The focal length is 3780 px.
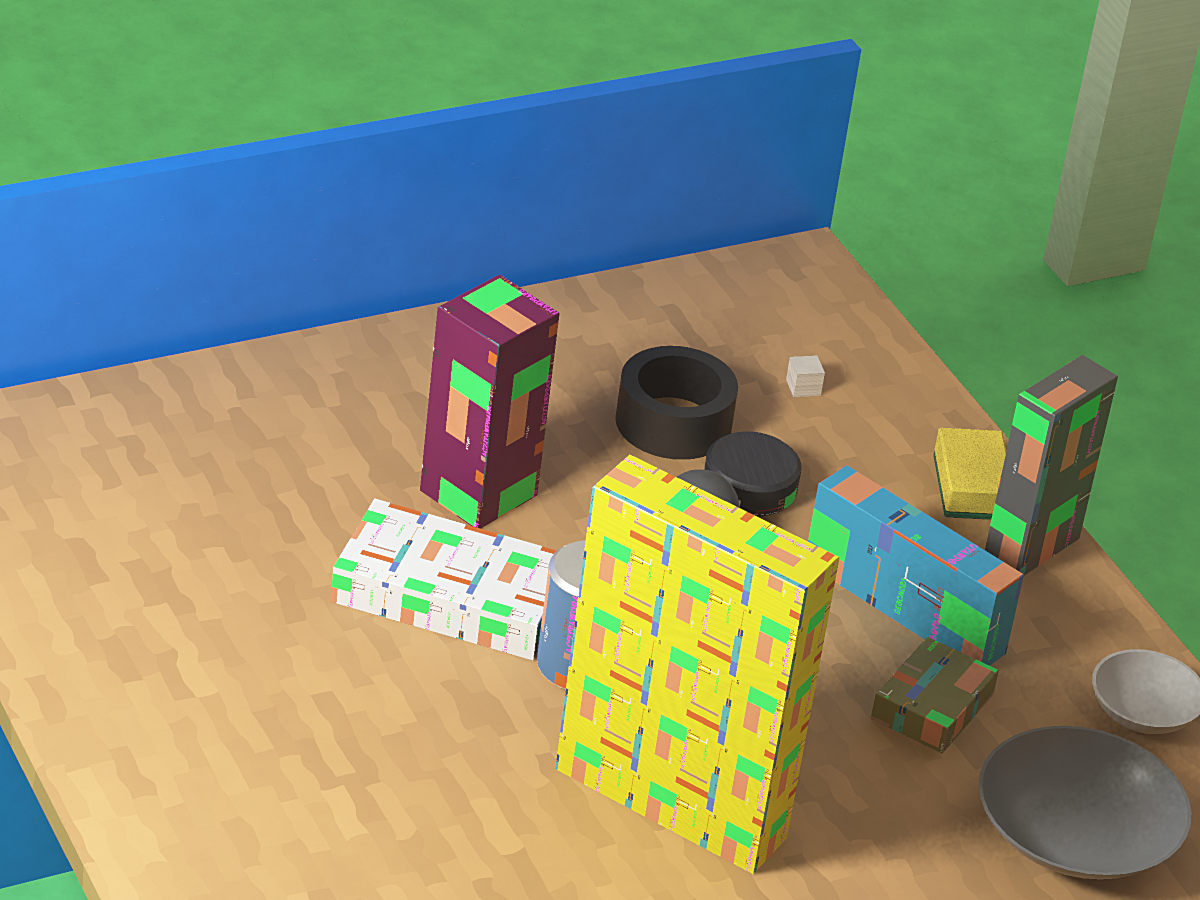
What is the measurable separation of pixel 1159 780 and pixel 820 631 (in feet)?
1.235

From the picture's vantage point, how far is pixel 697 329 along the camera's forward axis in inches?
139.62

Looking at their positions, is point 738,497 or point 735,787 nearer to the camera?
point 735,787

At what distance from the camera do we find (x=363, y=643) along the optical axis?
3149 mm

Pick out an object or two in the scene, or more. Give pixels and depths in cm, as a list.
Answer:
- box [693,661]: 290.2 cm

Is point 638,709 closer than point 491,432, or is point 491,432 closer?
point 638,709

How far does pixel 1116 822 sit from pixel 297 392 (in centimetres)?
84.8

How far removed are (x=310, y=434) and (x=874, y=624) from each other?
534 mm

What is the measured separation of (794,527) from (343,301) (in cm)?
48.8

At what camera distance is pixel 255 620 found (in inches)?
124.29

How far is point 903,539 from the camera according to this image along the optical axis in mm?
3194

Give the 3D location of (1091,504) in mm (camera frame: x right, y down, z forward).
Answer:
(579, 64, 4448)

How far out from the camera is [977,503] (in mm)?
3354

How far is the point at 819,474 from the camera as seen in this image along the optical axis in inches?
133.57

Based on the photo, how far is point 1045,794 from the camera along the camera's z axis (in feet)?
10.120

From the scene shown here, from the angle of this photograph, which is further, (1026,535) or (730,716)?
(1026,535)

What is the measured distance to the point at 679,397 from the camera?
3.458m

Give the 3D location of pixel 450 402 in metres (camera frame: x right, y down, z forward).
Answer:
(-0.128, -0.041, 3.232)
